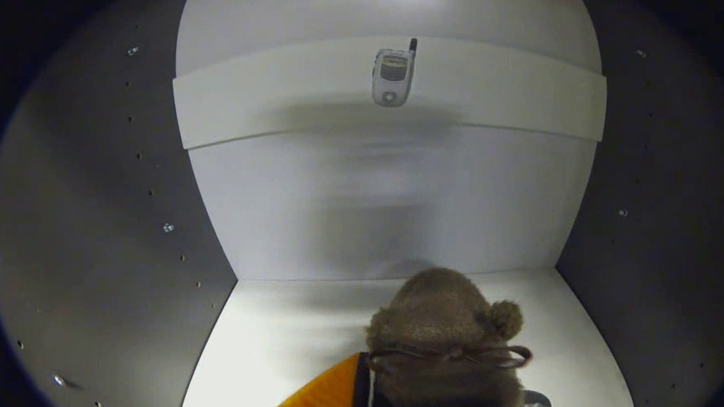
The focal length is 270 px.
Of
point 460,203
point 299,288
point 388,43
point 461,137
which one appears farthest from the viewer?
point 299,288

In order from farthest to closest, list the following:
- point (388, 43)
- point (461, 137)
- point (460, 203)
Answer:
point (460, 203), point (461, 137), point (388, 43)

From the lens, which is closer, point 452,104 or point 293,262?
point 452,104

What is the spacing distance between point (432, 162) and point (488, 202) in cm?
5.9

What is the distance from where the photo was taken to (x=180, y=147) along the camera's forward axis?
18.2 cm

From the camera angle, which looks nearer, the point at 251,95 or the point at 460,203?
the point at 251,95

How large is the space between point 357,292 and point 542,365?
0.166 meters

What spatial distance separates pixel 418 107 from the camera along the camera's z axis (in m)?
0.165

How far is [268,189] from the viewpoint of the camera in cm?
19.9

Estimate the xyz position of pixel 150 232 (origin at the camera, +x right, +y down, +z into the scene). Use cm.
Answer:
(-14.6, 1.6, 14.5)

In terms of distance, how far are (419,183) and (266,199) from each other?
0.382ft

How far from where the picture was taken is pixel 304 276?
239mm

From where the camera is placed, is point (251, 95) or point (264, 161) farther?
point (264, 161)

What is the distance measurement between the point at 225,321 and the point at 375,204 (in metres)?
0.170

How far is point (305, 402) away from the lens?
0.072 m

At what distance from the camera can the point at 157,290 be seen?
0.458 ft

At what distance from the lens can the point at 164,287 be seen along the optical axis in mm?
148

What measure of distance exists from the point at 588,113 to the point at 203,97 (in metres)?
0.292

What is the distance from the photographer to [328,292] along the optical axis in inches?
8.80

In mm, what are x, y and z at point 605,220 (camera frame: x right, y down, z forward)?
(194, 6, 154)

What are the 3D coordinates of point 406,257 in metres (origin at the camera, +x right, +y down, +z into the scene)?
(0.037, 0.052, 0.223)

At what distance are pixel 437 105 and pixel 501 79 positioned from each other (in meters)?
0.051

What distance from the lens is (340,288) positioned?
0.227 metres
